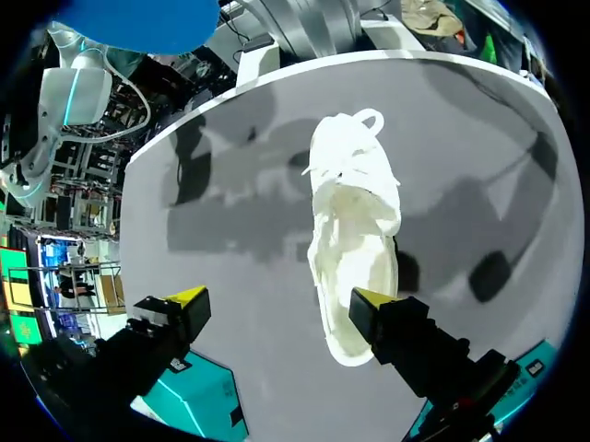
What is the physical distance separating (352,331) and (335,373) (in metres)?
0.165

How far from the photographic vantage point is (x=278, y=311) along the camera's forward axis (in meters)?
0.286

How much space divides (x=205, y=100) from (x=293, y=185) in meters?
1.838

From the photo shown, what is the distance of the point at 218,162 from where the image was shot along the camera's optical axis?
36.5 centimetres

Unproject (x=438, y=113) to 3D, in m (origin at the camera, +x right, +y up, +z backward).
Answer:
(0.242, 0.173, -0.209)

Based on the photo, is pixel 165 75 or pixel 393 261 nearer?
pixel 393 261

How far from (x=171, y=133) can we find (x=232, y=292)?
19.54 inches

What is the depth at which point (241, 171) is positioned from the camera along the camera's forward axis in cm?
33.8

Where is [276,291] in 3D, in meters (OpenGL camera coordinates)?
(-0.020, -0.111, -0.291)

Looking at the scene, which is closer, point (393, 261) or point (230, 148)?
point (393, 261)

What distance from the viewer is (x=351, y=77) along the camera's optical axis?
272mm

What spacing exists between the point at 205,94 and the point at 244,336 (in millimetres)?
2057

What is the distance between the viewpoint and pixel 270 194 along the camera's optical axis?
310 millimetres

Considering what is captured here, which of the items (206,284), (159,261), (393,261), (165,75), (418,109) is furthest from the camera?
(165,75)

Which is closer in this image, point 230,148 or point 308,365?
point 308,365

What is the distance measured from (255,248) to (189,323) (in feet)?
0.783

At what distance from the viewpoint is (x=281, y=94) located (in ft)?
1.063

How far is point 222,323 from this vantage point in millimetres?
328

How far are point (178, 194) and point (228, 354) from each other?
378mm

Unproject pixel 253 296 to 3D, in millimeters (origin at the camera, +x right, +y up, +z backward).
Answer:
(-58, -126, -306)

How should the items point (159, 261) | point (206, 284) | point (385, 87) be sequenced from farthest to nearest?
point (159, 261)
point (206, 284)
point (385, 87)

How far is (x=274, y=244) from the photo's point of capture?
300 millimetres

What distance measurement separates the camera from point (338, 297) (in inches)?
6.79
